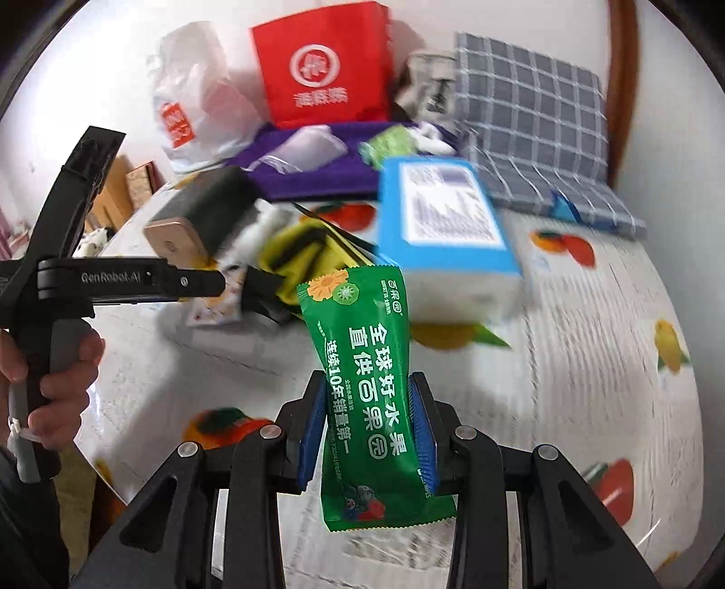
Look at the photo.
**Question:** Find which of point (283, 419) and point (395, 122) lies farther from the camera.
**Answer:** point (395, 122)

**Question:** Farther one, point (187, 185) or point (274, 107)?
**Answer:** point (274, 107)

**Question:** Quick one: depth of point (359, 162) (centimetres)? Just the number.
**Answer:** 35.9

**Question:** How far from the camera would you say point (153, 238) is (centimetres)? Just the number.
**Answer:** 23.2

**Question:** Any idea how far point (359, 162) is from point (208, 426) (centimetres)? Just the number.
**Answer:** 36.5

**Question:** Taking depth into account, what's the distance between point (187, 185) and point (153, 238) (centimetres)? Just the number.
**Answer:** 8.4

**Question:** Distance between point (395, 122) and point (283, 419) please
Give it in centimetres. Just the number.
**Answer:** 46.9

